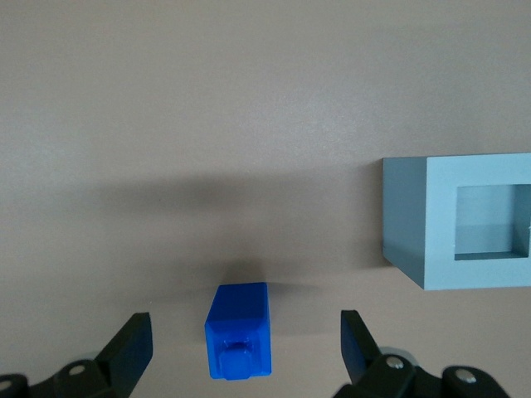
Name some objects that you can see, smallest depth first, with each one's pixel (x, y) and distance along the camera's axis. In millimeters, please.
- blue plastic block: [450, 222], 209 mm
- blue plastic block: [237, 327], 225 mm

